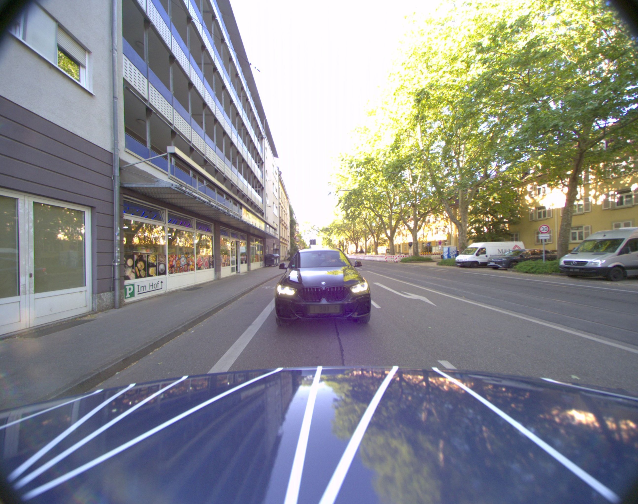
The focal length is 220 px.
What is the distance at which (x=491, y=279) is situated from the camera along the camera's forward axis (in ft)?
40.6

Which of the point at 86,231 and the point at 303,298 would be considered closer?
the point at 303,298

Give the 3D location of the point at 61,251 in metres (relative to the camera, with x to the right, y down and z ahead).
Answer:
(-5.34, -0.05, 4.63)

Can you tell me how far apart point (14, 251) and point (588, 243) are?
21477mm

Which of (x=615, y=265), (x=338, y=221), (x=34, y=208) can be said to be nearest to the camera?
(x=34, y=208)

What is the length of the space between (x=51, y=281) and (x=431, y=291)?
35.9ft

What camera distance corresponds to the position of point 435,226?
4921 cm

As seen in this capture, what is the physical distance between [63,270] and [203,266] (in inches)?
239

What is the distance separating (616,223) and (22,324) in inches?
1434

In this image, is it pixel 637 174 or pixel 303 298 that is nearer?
pixel 303 298

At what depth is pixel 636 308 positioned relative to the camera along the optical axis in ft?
19.7

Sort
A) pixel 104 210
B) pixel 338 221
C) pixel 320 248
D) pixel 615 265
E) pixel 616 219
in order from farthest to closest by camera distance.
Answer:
pixel 338 221, pixel 320 248, pixel 616 219, pixel 615 265, pixel 104 210

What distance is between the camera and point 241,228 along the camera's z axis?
45.9 feet

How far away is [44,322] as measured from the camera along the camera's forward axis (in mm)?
4286

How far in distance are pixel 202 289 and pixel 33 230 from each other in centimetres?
598

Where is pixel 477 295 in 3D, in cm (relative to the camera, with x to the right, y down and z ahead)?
(567, 146, 806)

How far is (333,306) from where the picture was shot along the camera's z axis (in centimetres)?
407

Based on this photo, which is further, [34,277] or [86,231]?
[86,231]

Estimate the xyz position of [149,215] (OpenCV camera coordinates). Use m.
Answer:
(-6.27, -1.41, 8.21)

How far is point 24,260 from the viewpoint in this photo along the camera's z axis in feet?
13.1

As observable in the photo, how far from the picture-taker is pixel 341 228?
7359 centimetres

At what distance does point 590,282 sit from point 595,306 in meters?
7.90

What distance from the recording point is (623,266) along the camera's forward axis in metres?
10.8
